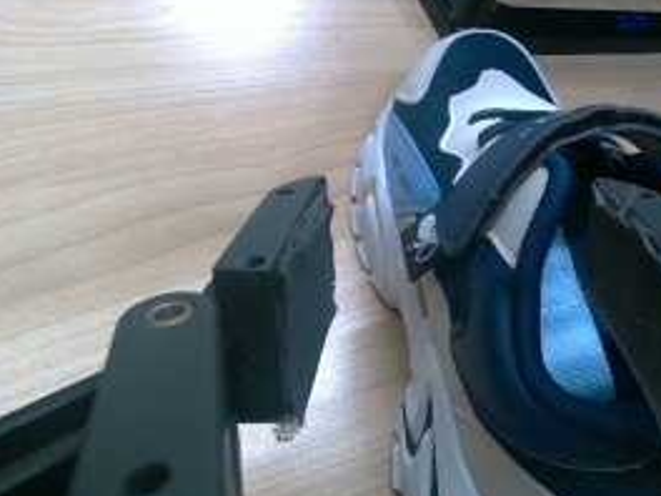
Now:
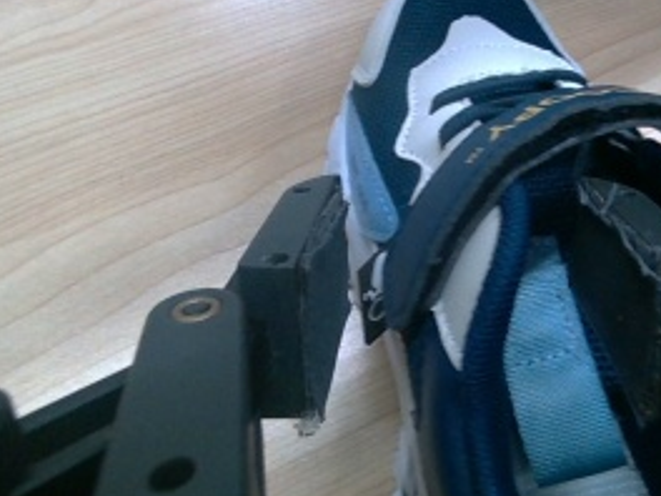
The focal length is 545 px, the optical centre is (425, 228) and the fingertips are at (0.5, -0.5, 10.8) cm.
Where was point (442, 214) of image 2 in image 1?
[501, 166]
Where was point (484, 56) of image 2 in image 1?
[506, 98]
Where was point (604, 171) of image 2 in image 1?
[614, 176]
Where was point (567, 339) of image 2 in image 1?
[571, 299]
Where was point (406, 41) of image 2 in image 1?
[446, 77]
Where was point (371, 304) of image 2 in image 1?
[417, 251]
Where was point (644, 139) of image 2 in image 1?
[635, 152]
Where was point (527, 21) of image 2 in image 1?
[536, 82]
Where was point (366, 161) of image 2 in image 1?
[412, 154]
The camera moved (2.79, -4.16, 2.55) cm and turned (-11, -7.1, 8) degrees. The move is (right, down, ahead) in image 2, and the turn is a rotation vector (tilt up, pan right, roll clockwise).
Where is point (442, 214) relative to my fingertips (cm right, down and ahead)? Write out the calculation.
Same point in image 1: (501, 166)
Lens distortion: small
Without the rotation = (501, 166) rotated by (11, 7.1, -8) degrees = (559, 38)
Parallax in y = 38 - 214 = -176 px
Pixels from centre = 38 - 228 = -190 px
Depth = (focal length × move down - pixels from centre × move ahead) / parallax = (545 × (-4.16) - (-190) × 2.55) / (-176) = (-2267.2 - (-484.5)) / (-176) = -1782.7 / (-176) = 10.1 cm
Right of the camera = (x - centre x) × depth / focal length = (442 - 425) × 10.1 / 545 = 0.3 cm
Down from the camera = (y - centre y) × depth / focal length = (214 - 228) × 10.1 / 545 = -0.3 cm
From the fingertips = (right, down, depth) - fingertips = (0.3, -0.3, 10.1) - (0.5, -0.5, 10.8) = (-0.2, 0.2, -0.7) cm
Would closing now pinch that exact spot? yes
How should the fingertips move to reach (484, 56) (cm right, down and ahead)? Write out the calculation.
Same point in image 1: (506, 98)
Lens distortion: small
Without the rotation = (506, 98) rotated by (11, 7.1, -8) degrees = (556, -41)
Parallax in y = -41 - 56 = -97 px
Pixels from centre = -41 - 228 = -269 px
Depth = (focal length × move down - pixels from centre × move ahead) / parallax = (545 × (-4.16) - (-269) × 2.55) / (-97) = (-2267.2 - (-685.95)) / (-97) = -1581.25 / (-97) = 16.3 cm
Right of the camera = (x - centre x) × depth / focal length = (484 - 425) × 16.3 / 545 = 1.8 cm
Down from the camera = (y - centre y) × depth / focal length = (56 - 228) × 16.3 / 545 = -5.1 cm
From the fingertips = (right, down, depth) - fingertips = (1.8, -5.1, 16.3) - (0.5, -0.5, 10.8) = (1.3, -4.6, 5.5) cm
Would closing now pinch that exact spot? no
